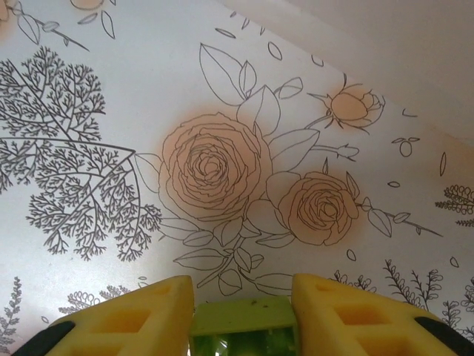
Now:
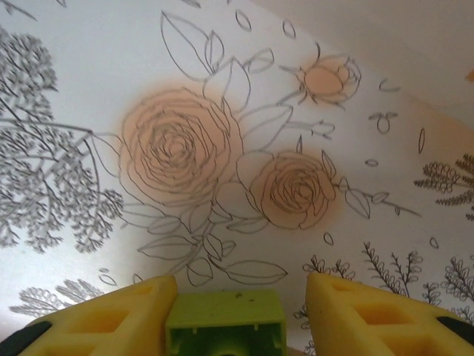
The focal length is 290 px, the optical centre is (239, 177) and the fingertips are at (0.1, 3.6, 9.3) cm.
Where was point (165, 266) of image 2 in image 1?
[198, 276]
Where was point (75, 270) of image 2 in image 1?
[117, 277]
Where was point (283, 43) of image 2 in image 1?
[311, 71]
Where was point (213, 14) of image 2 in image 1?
[247, 45]
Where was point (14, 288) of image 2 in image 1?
[63, 292]
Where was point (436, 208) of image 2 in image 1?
[457, 228]
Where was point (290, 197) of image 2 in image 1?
[316, 215]
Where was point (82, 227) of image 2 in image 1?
[124, 238]
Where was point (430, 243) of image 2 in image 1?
[450, 262]
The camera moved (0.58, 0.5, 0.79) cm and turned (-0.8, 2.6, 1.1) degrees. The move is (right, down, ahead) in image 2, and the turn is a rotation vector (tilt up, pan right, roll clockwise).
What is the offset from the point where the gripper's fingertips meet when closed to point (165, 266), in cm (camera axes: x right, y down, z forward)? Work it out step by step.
Same point in image 1: (198, 276)
Lens distortion: small
Without the rotation = (198, 276) rotated by (0.8, -2.6, -1.1) degrees = (187, 273)
Disparity in x = 187 − 165 = 22 px
Pixels from centre = 187 − 239 = -52 px
Depth = (focal length × move right − pixels from centre × move ahead) / disparity = (290 × 0.58 − (-52) × 0.79) / 22 = (168.2 − (-41.08)) / 22 = 209.28 / 22 = 9.5 cm
Right of the camera = (x − centre x) × depth / focal length = (165 − 239) × 9.5 / 290 = -2.4 cm
Down from the camera = (y − centre y) × depth / focal length = (266 − 177) × 9.5 / 290 = 2.9 cm
Offset = (right, down, depth) − fingertips = (-2.4, 2.9, 9.5) − (0.1, 3.6, 9.3) = (-2.5, -0.7, 0.2) cm
Between the fingers? maybe
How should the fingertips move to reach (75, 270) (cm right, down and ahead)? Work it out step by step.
Same point in image 1: (117, 277)
Lens distortion: small
Without the rotation = (117, 277) rotated by (0.8, -2.6, -1.1) degrees = (104, 277)
Disparity in x = 104 − 75 = 29 px
Pixels from centre = 104 − 239 = -135 px
Depth = (focal length × move right − pixels from centre × move ahead) / disparity = (290 × 0.58 − (-135) × 0.79) / 29 = (168.2 − (-106.65)) / 29 = 274.85 / 29 = 9.5 cm
Right of the camera = (x − centre x) × depth / focal length = (75 − 239) × 9.5 / 290 = -5.4 cm
Down from the camera = (y − centre y) × depth / focal length = (270 − 177) × 9.5 / 290 = 3.0 cm
Offset = (right, down, depth) − fingertips = (-5.4, 3.0, 9.5) − (0.1, 3.6, 9.3) = (-5.5, -0.6, 0.2) cm
Between the fingers? no
